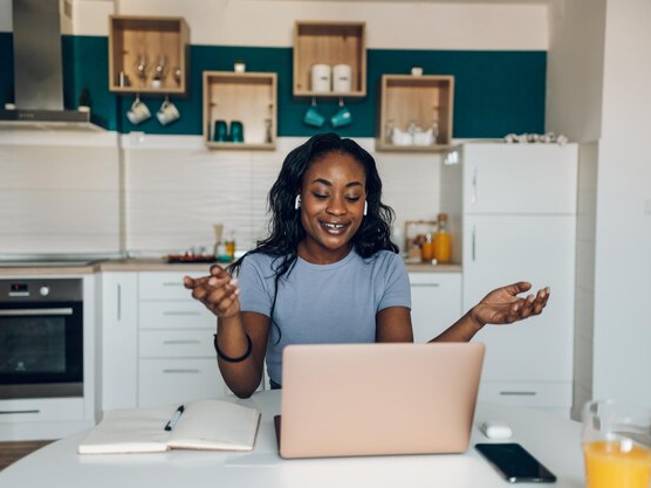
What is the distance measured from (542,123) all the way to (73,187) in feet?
9.84

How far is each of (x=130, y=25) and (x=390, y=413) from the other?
353cm

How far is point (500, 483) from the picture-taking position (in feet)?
3.29

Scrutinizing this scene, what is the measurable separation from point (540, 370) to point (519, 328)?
0.89 ft

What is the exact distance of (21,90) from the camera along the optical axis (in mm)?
3708

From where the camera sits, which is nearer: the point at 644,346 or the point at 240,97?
the point at 644,346

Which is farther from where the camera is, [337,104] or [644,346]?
[337,104]

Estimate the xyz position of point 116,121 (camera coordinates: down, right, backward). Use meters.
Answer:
(-0.76, -1.28, -3.97)

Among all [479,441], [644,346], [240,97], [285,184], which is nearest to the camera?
[479,441]

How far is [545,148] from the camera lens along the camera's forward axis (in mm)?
3597

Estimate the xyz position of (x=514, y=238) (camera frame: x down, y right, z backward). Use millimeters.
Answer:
(-33, 1054, -3619)

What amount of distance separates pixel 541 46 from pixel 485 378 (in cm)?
215

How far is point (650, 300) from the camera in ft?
11.2

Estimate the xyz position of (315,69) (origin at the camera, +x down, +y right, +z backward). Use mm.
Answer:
(-1048, -60, -3890)

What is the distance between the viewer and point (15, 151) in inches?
153

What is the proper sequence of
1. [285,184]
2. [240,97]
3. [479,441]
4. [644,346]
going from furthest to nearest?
[240,97], [644,346], [285,184], [479,441]

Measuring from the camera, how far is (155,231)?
162 inches

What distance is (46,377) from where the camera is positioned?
3392 millimetres

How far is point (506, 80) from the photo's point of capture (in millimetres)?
4192

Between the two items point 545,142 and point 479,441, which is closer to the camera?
point 479,441

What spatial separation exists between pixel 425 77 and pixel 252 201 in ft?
4.32

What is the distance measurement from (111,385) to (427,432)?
291cm

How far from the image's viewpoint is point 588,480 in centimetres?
93
